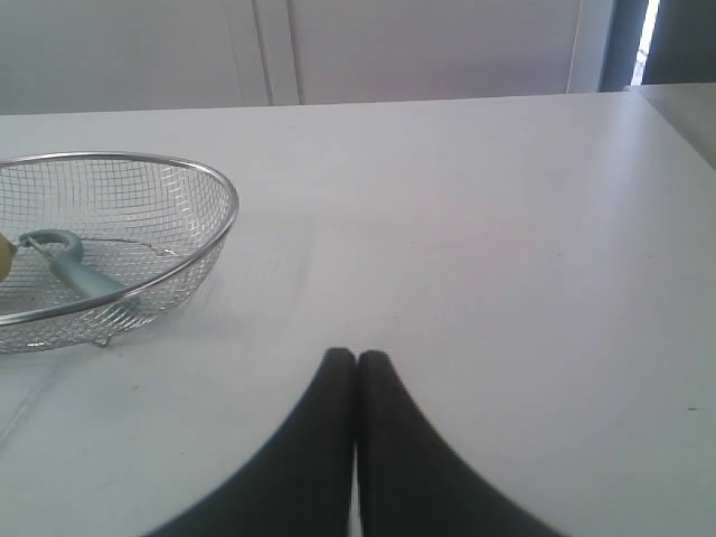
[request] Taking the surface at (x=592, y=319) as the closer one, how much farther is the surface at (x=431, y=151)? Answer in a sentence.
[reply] The depth of the surface at (x=431, y=151) minus the depth of the surface at (x=592, y=319) comes out to 8.7 inches.
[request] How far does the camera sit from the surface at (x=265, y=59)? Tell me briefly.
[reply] The depth of the surface at (x=265, y=59) is 40.3 inches.
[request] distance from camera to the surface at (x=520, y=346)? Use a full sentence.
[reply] The camera is separated from the surface at (x=520, y=346) by 13.5 inches.
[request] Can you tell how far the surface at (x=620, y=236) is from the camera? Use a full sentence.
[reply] The distance between the lens and the surface at (x=620, y=236) is 16.7 inches.
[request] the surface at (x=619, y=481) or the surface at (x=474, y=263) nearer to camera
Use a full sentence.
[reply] Between the surface at (x=619, y=481) and the surface at (x=474, y=263), the lens is nearest to the surface at (x=619, y=481).
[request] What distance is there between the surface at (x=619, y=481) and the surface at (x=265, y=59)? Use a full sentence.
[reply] Measured point to point, the surface at (x=619, y=481) and the surface at (x=265, y=59) are 36.7 inches apart.
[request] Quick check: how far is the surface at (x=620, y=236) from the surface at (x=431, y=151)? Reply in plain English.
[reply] Straight-line distance, the surface at (x=620, y=236) to the surface at (x=431, y=151): 8.5 inches.
